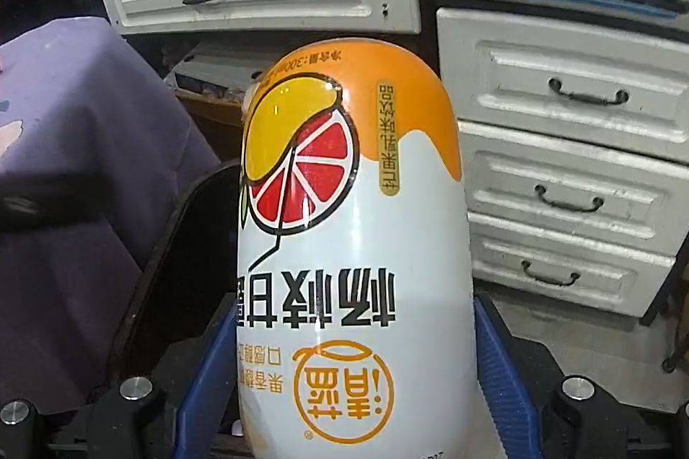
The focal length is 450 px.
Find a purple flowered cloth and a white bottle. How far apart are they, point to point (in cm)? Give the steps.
Purple flowered cloth: at (24, 320), depth ≈ 20.1 cm
White bottle: at (357, 342), depth ≈ 8.2 cm
Difference in the image plane ≈ 20.3 cm
Depth difference = 20.1 - 8.2 = 11.9 cm
Total distance = √(difference in the image plane² + depth difference²) = √(20.3² + 11.9²) = 23.5 cm
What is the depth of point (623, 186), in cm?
57.1
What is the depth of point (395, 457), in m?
0.077
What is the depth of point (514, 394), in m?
0.076
